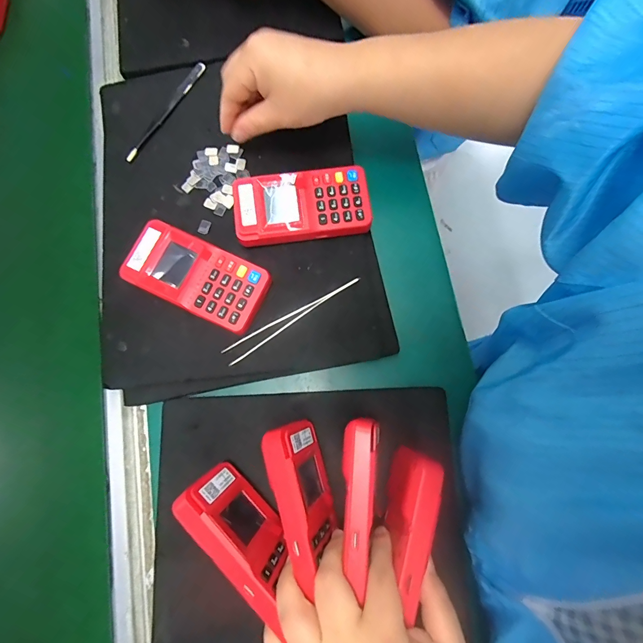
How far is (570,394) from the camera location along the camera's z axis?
18.8cm

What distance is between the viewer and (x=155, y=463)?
30.9 centimetres

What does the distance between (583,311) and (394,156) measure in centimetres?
24.1

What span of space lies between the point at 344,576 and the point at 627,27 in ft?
1.199

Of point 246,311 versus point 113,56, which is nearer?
point 246,311

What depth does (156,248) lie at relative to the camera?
0.306 meters

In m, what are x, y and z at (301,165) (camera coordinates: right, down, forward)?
(-0.021, -0.157, 0.353)

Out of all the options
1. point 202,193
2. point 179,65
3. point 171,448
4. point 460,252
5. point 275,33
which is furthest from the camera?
point 460,252

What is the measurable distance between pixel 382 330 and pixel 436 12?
1.002ft

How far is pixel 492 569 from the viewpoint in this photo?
218 millimetres

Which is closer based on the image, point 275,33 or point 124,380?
point 275,33

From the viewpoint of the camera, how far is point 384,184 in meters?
0.355

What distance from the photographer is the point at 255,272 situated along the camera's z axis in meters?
0.306

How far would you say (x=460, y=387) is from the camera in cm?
31.2

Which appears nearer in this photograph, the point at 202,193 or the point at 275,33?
the point at 275,33

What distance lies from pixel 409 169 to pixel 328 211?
0.356ft

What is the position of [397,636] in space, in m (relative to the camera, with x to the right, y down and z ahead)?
(0.044, 0.180, 0.201)

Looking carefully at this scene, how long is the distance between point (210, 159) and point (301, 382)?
23.5cm

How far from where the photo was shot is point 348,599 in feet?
0.703

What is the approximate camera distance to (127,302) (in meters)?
0.317

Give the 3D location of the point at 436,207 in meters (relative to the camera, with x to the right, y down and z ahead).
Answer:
(0.370, -0.368, 1.130)

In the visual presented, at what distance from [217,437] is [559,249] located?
31.3 centimetres

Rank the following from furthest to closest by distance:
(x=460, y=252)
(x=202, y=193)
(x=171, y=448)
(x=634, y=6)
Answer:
1. (x=460, y=252)
2. (x=202, y=193)
3. (x=171, y=448)
4. (x=634, y=6)
